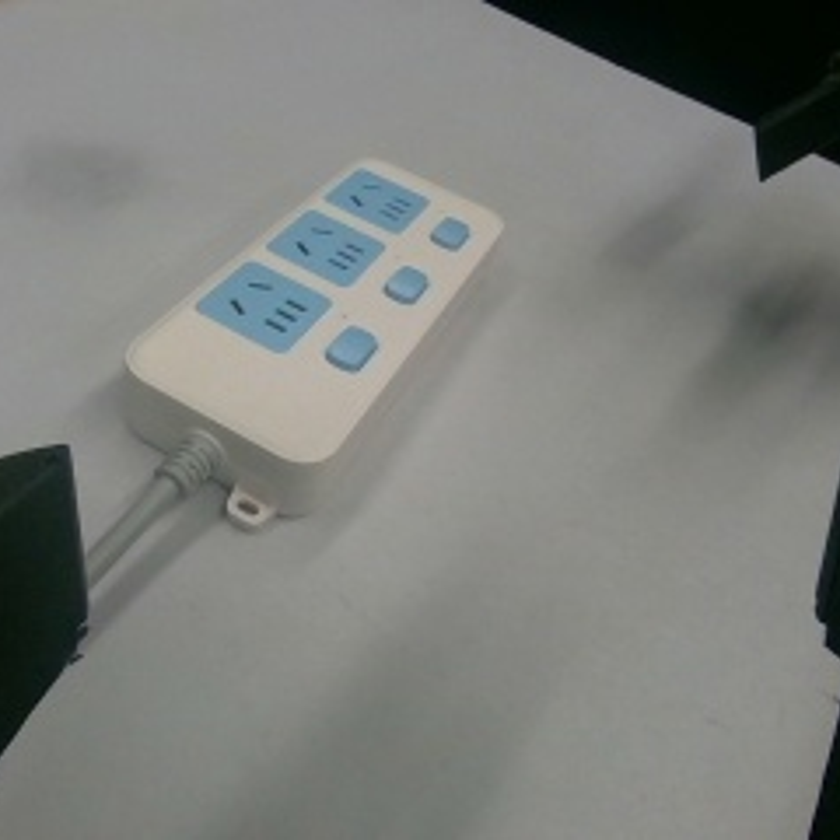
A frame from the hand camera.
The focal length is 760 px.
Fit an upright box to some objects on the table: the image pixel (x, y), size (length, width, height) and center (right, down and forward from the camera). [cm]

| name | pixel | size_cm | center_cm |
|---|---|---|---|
| white power strip | [288, 358] | [16.0, 7.2, 3.2] | [-3.1, -3.6, 27.1] |

